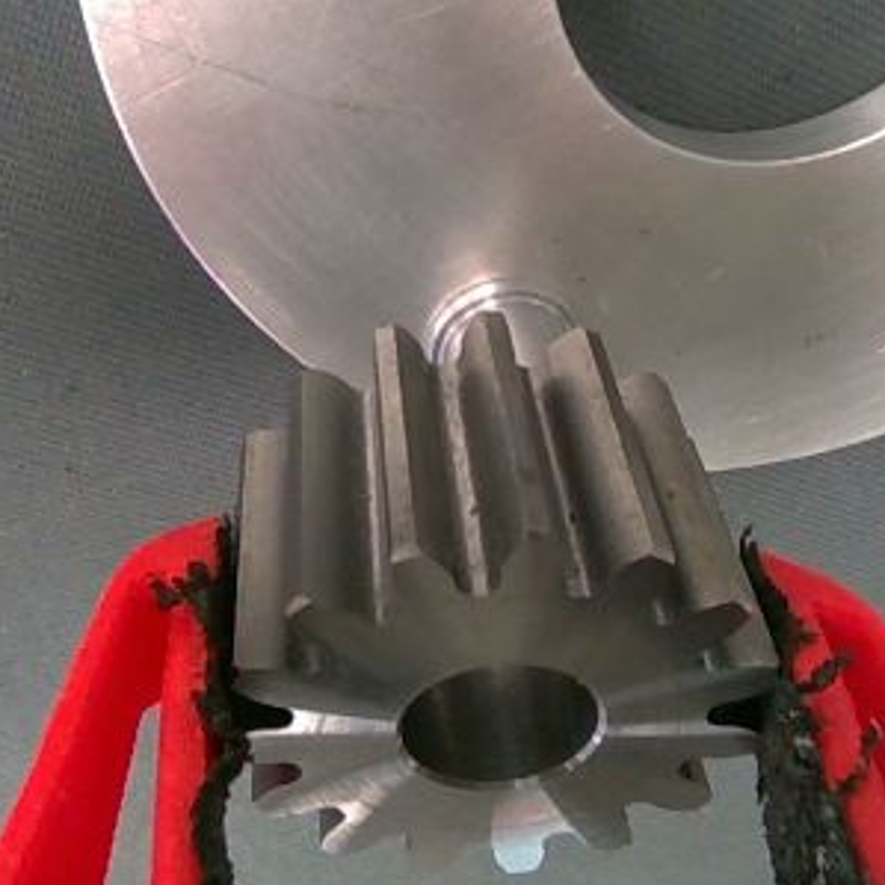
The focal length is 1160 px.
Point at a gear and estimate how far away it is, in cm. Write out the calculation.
Pixel: (498, 608)
Edge pixels: (236, 636), (735, 551)
Size in pixels = √((735 − 236)² + (636 − 551)²) = 506 px
True size ≈ 3.6 cm
Depth = focal length × true size / size in pixels = 1160 × 3.6 / 506 = 8.3 cm
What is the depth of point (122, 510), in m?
0.152
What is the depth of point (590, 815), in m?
0.092
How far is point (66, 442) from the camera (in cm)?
14.4
